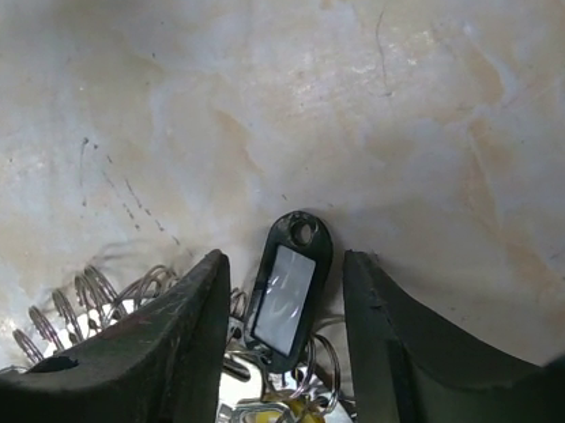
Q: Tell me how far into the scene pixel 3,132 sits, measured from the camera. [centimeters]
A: 18.5
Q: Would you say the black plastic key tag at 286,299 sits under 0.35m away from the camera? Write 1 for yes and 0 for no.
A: 1
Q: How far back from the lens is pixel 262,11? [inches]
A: 5.6
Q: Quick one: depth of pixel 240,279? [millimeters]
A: 167
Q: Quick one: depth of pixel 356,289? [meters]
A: 0.116
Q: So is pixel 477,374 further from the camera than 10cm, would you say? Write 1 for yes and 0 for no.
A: 0
